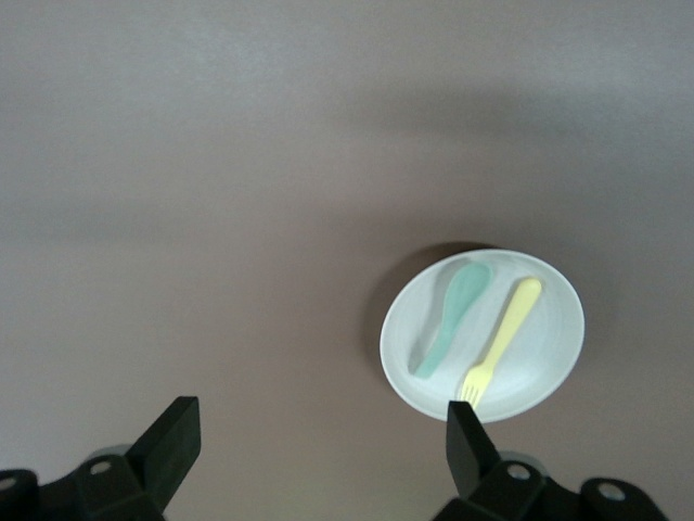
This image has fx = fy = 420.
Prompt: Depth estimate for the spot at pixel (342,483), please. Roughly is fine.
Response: 0.52 m.

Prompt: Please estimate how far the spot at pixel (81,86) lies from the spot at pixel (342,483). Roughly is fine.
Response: 0.50 m.

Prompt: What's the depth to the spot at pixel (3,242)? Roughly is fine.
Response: 0.40 m.

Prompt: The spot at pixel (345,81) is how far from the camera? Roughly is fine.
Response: 0.34 m.

